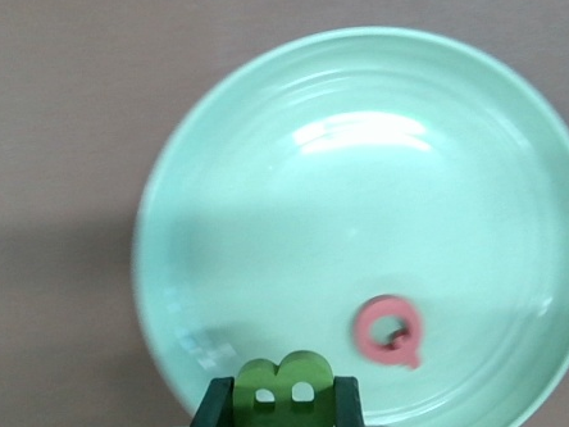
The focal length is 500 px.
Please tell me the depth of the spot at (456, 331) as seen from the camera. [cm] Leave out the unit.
23.1
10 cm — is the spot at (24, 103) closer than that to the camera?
no
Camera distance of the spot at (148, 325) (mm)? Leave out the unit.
211
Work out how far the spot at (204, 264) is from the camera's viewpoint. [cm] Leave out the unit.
22.7
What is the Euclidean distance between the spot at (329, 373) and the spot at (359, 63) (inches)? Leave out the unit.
5.1
